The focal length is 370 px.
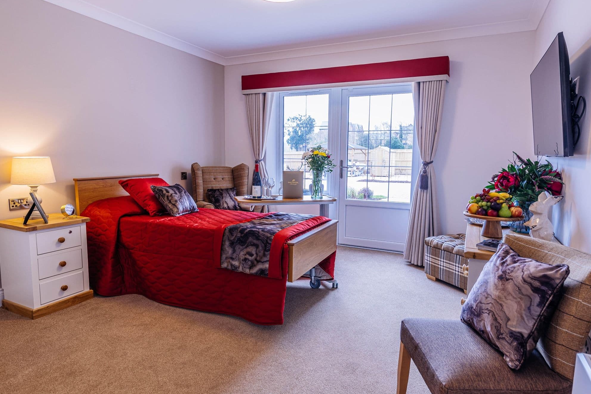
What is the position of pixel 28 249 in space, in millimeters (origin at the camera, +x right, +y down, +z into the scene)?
(-1959, 389, 2716)

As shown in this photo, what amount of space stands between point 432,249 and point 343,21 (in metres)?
2.47

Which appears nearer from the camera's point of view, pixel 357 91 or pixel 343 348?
pixel 343 348

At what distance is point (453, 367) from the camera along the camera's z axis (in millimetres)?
1369

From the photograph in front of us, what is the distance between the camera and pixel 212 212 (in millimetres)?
3573

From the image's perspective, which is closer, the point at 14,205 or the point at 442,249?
the point at 14,205

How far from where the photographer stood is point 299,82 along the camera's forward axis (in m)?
4.73

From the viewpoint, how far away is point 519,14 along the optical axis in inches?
139

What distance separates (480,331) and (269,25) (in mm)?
3465

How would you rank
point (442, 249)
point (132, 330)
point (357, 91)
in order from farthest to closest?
point (357, 91) > point (442, 249) > point (132, 330)

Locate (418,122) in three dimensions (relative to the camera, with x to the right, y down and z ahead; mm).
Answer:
(1381, -839, 4164)

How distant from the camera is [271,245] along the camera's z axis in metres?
2.63

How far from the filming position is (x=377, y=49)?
4.34 metres

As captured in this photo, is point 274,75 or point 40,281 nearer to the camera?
point 40,281

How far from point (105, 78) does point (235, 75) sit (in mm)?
1962

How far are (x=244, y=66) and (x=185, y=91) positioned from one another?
99 cm

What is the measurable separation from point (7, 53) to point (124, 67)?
108 centimetres

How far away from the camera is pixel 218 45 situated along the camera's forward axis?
4585 mm

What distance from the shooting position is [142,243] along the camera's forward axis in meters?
3.09

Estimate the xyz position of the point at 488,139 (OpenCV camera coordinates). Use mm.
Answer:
(2054, -612, 3932)

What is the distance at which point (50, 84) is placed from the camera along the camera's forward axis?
10.4 ft

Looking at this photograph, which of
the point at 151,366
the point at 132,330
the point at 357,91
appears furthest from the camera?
the point at 357,91

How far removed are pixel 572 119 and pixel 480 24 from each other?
222 centimetres
